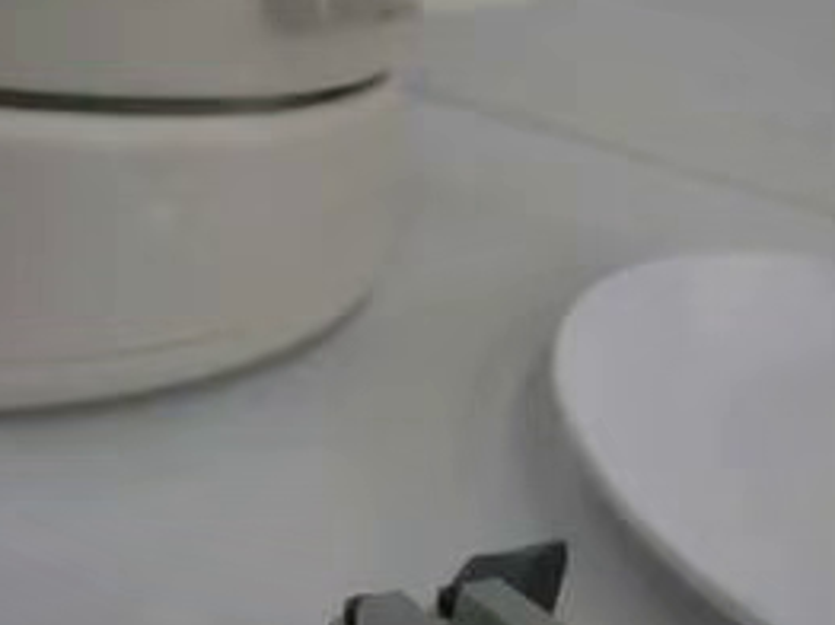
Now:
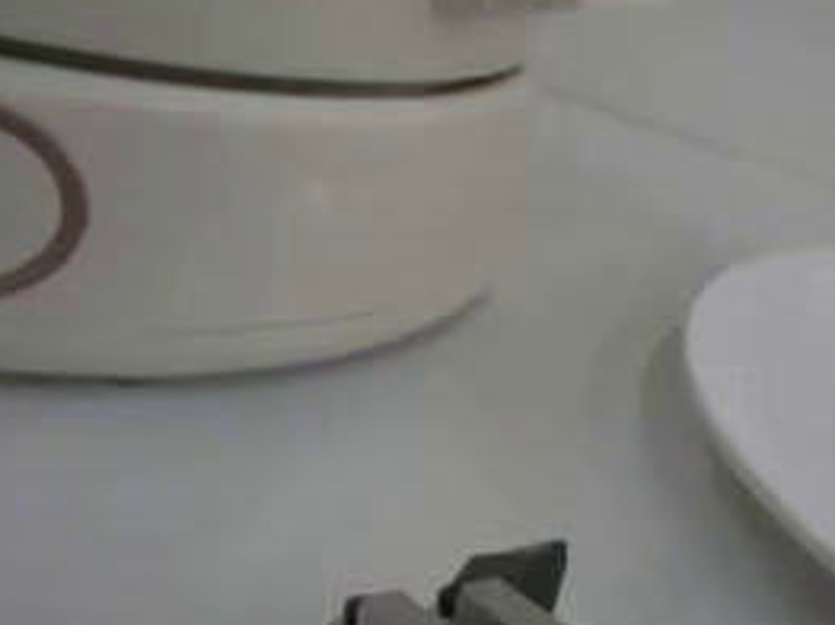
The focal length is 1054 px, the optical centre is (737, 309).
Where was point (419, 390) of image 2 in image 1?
[280, 414]
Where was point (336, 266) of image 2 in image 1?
[181, 290]
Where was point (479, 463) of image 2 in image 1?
[340, 488]
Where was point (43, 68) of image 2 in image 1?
out of view
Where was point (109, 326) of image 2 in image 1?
out of view
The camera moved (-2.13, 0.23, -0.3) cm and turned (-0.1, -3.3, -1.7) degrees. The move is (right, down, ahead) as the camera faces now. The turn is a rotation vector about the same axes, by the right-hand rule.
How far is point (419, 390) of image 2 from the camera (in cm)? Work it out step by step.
In image 1: (280, 414)
Lens distortion: small
Without the rotation = (280, 414) rotated by (0.1, 3.3, 1.7) degrees = (348, 397)
Disparity in x = 348 - 419 = -71 px
Pixels from centre = 348 - 737 = -389 px
Depth = (focal length × move right - pixels from centre × move ahead) / disparity = (1054 × (-2.13) - (-389) × (-0.3)) / (-71) = (-2245.02 - 116.7) / (-71) = -2361.72 / (-71) = 33.3 cm
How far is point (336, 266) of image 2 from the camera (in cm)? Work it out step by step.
In image 1: (181, 290)
Lens distortion: small
Without the rotation = (181, 290) rotated by (0.1, 3.3, 1.7) degrees = (257, 274)
Disparity in x = 257 - 336 = -79 px
Pixels from centre = 257 - 737 = -480 px
Depth = (focal length × move right - pixels from centre × move ahead) / disparity = (1054 × (-2.13) - (-480) × (-0.3)) / (-79) = (-2245.02 - 144) / (-79) = -2389.02 / (-79) = 30.2 cm
